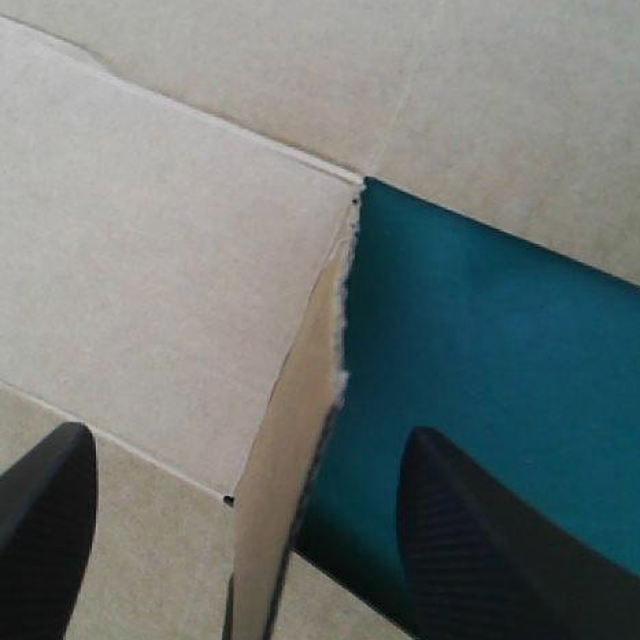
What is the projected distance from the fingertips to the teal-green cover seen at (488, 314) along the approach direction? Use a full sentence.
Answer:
In the pointing direction, the distance still to close between the jaws and the teal-green cover seen at (488, 314) is 48 millimetres.
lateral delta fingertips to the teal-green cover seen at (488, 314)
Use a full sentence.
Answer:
Relative to the jaws, the side-to-side position of the teal-green cover seen at (488, 314) is 58 millimetres to the right.
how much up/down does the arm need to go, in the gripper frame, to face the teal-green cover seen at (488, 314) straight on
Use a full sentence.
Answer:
In the gripper frame, the vertical correction needed to align with the teal-green cover seen at (488, 314) is 11 millimetres up.
